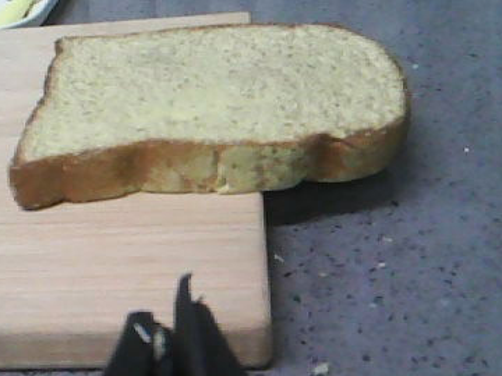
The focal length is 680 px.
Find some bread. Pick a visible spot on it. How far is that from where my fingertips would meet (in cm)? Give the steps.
Where the fingertips would meet: pixel (175, 361), depth ≈ 11.7 cm
Bread: pixel (227, 109), depth ≈ 25.0 cm
Ahead = object depth - fingertip depth = 25.0 - 11.7 = 13.3 cm
Right of the fingertips ≈ 2.3 cm
Down from the fingertips ≈ -5.5 cm
Distance = √(ahead² + right² + down²) = √(13.3² + 2.3² + (-5.5)²) = 14.6 cm
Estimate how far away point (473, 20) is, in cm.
38.4
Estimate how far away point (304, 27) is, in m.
0.31
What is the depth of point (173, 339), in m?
0.10
